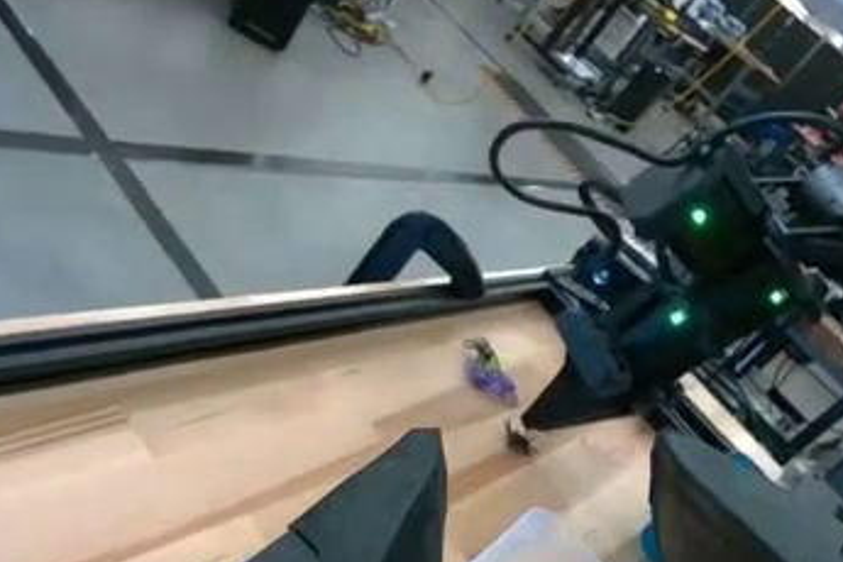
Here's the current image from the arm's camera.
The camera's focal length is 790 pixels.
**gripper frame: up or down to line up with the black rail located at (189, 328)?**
Down

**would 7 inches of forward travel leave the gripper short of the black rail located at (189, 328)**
Yes

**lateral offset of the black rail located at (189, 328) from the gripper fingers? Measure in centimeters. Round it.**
18 centimeters to the left

